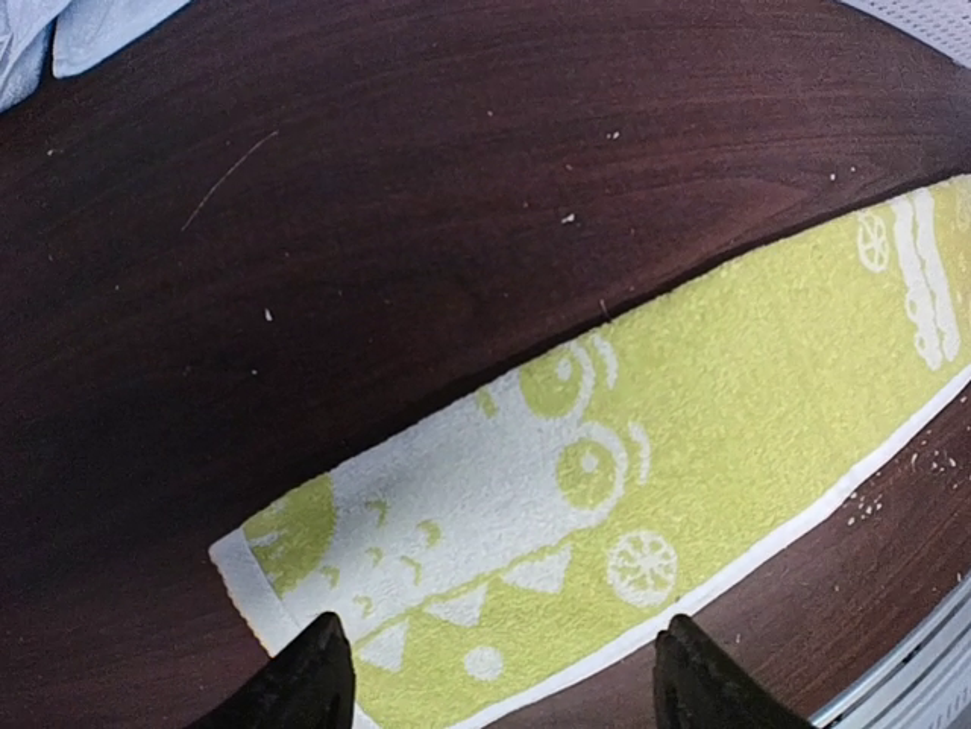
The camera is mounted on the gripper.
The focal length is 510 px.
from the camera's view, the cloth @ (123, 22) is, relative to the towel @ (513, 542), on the left.
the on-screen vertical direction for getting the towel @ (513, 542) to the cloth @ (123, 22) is up
